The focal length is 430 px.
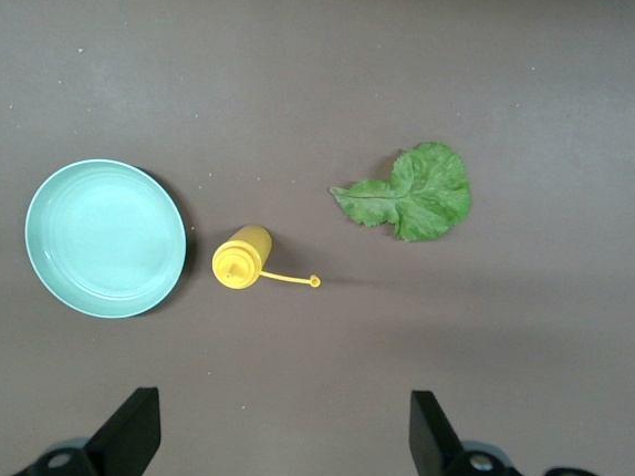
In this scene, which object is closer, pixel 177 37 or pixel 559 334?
pixel 177 37

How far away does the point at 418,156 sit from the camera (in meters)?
0.517

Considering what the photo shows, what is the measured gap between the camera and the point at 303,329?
0.565m

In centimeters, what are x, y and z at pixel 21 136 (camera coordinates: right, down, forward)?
(-36.7, -12.6, 52.6)

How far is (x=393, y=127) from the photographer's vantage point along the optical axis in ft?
1.716

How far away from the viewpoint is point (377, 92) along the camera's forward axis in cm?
51.6

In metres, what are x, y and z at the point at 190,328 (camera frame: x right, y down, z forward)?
(-0.168, 0.120, 0.566)

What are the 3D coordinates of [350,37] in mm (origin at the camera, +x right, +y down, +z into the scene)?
(38, -237, 505)

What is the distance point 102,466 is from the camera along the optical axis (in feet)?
0.366

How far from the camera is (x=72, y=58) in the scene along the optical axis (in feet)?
1.675

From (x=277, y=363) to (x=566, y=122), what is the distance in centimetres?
47.7

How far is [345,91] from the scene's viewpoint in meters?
0.516

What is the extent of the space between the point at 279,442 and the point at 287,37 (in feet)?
1.740

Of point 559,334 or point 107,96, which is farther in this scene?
point 559,334

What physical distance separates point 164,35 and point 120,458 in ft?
1.661

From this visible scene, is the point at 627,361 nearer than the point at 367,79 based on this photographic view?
No

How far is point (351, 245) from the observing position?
0.547 metres

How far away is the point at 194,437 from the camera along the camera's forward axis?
1.946ft

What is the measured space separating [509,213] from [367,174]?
18.6 cm

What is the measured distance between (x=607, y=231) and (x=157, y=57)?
23.57 inches

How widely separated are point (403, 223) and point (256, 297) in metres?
0.211
